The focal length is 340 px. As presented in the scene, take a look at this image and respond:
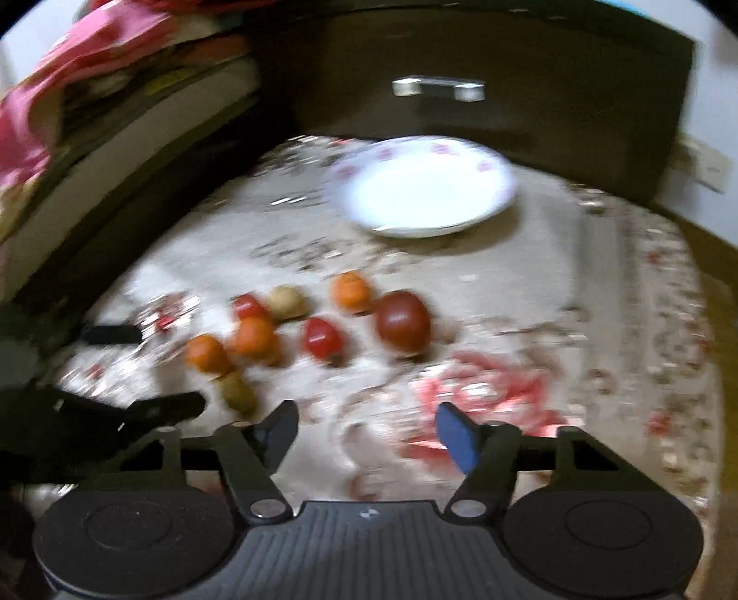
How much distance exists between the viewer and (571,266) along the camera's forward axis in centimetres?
24.7

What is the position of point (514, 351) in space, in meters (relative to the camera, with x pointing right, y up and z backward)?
(0.094, -0.017, -0.210)

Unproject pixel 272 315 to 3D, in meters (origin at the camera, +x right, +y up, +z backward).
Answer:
(-0.073, 0.007, -0.246)

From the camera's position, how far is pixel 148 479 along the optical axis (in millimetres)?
56

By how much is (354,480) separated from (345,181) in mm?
279

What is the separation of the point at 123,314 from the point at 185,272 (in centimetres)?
7.9

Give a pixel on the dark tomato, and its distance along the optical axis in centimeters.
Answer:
(403, 322), 19.6 centimeters

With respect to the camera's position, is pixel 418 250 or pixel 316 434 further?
pixel 418 250

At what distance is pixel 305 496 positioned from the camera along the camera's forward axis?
0.172 m

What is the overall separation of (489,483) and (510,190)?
0.267 metres

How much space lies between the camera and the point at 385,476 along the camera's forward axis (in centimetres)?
17.4

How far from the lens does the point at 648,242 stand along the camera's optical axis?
251mm

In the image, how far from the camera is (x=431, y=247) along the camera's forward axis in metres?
0.282

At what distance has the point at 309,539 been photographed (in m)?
0.048

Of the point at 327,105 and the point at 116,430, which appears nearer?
the point at 116,430

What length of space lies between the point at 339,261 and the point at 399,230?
0.059 meters

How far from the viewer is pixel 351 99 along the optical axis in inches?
14.54

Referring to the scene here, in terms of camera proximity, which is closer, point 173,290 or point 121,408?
point 121,408
